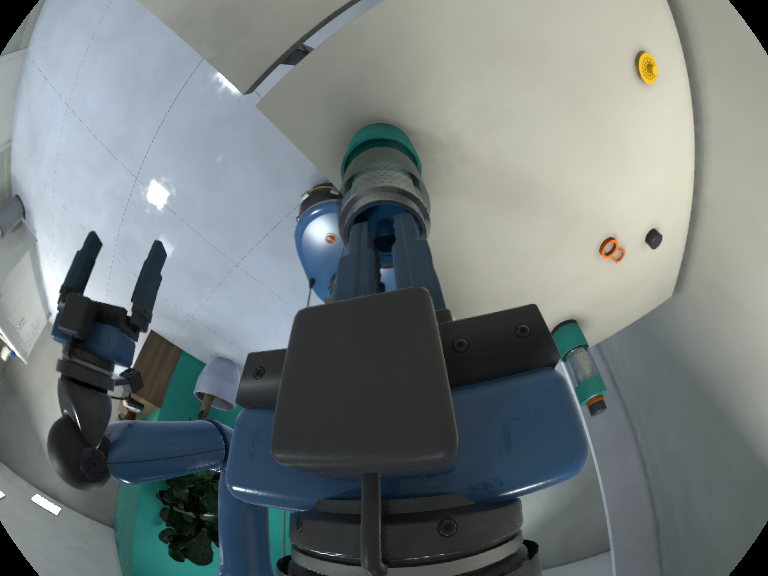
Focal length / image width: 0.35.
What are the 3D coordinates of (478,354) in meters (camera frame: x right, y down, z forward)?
(0.024, 0.017, 0.065)

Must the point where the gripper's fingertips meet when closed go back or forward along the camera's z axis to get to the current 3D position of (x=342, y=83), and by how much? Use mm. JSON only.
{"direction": "forward", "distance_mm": 72}

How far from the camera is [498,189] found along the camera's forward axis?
0.32 meters

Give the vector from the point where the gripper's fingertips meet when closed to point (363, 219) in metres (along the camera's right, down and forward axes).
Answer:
(-0.014, -0.012, 0.003)

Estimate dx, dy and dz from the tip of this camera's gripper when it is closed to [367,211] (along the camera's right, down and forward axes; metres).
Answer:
(-0.011, -0.016, -0.001)

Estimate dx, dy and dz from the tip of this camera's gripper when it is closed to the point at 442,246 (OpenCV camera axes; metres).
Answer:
(0.083, -0.031, 0.228)

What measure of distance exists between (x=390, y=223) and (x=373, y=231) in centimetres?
1.5

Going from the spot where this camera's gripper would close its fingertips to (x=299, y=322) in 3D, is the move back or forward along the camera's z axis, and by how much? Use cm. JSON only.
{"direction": "back", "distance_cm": 9.9}

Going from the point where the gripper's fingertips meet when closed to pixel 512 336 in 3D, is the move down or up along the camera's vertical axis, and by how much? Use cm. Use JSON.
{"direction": "down", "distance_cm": 4.2}

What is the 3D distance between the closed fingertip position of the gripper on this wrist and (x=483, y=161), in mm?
222

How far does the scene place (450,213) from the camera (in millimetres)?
345

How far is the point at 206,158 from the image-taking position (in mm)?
951

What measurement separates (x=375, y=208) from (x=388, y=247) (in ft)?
0.08

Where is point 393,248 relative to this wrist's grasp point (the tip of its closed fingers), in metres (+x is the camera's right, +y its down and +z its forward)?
(0.003, 0.011, -0.032)

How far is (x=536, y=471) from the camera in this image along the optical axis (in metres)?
0.04

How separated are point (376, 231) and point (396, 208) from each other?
1.9 centimetres

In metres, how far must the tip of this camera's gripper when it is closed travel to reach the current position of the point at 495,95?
0.24

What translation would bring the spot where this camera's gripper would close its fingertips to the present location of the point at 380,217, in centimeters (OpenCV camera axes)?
(-0.3, -1.3, 0.2)

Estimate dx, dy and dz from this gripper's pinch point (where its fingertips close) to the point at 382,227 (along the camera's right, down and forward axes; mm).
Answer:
(-2, -5, -6)

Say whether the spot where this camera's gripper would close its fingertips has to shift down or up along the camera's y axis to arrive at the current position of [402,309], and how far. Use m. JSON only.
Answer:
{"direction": "down", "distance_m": 0.033}
